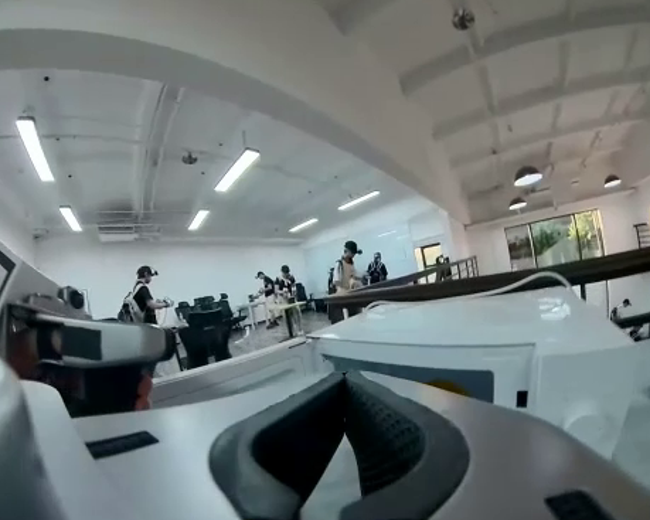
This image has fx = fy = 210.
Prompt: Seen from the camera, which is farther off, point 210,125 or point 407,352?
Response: point 210,125

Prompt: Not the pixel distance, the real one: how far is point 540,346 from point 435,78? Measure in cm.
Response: 376cm

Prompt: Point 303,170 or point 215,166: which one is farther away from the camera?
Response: point 303,170

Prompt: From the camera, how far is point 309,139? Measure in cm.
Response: 382cm

